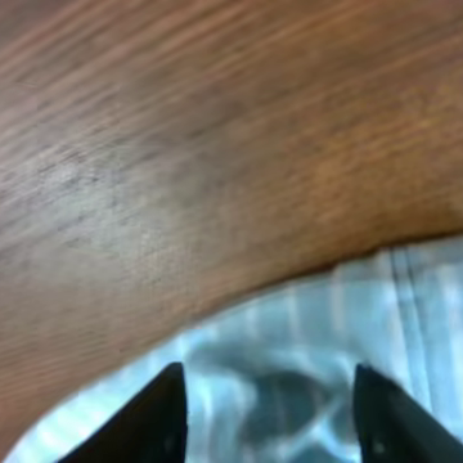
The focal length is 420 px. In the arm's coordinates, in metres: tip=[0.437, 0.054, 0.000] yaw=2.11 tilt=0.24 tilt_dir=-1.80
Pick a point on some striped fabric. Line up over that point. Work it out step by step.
Striped fabric: pixel (408, 313)
Where the gripper would land: (283, 370)
Error right in the picture ≈ 0.027 m
Error up in the picture ≈ 0.019 m
Picture right, in the arm's axes = (cos(yaw), sin(yaw)) = (cos(2.11), sin(2.11)) = (-0.513, 0.858)
Picture up, in the arm's axes = (-sin(yaw), cos(yaw)) = (-0.858, -0.513)
Move = error right × picture right + error up × picture up = 0.027 × (-0.513, 0.858) + 0.019 × (-0.858, -0.513) = (-0.030, 0.013) m
Target = tip + move = (0.437, 0.054) + (-0.030, 0.013) = (0.407, 0.067) m
Length of the move = √((-0.030)² + 0.013²) = 0.033 m
Lined up before moving (within 0.02 m)? 0.033 ≥ 0.02, so no
